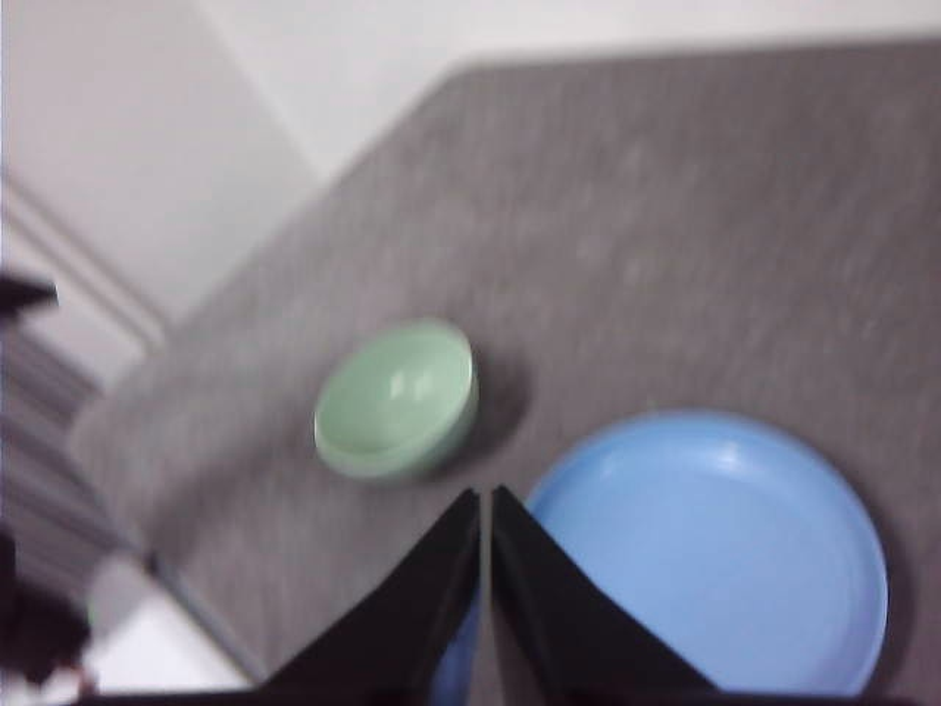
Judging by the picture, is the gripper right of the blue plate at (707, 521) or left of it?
left

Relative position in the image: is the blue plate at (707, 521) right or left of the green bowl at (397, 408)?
right

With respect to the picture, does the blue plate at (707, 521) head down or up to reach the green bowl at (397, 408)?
up

